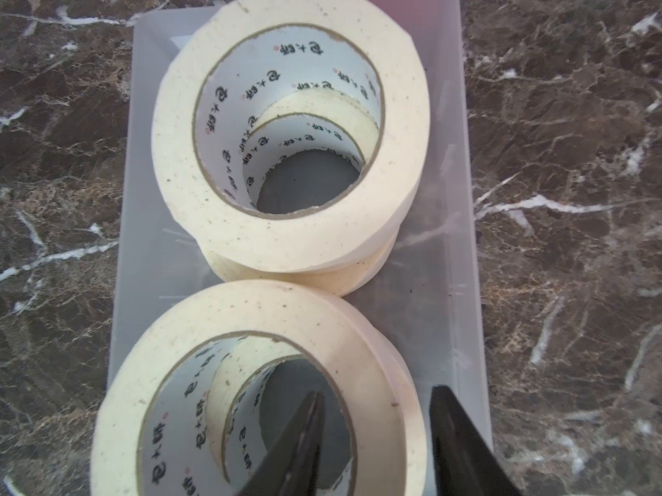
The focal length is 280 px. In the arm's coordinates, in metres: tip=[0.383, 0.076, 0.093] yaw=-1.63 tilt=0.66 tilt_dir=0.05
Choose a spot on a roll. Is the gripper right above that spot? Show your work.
Roll: at (270, 50)
Where the gripper would land: (372, 407)
Gap right in the picture ≈ -0.048 m
Gap up in the picture ≈ 0.139 m
Picture right, in the arm's axes = (cos(yaw), sin(yaw)) = (cos(-1.63), sin(-1.63)) = (-0.059, -0.998)
Picture up, in the arm's axes = (-sin(yaw), cos(yaw)) = (0.998, -0.059)
Move = gap right × picture right + gap up × picture up = -0.048 × (-0.059, -0.998) + 0.139 × (0.998, -0.059) = (0.142, 0.040) m
New position = tip + move = (0.383, 0.076) + (0.142, 0.040) = (0.525, 0.116) m
Length of the move = √(0.142² + 0.040²) = 0.148 m
Lined up (within 0.02 m)? 0.148 ≥ 0.02, so no
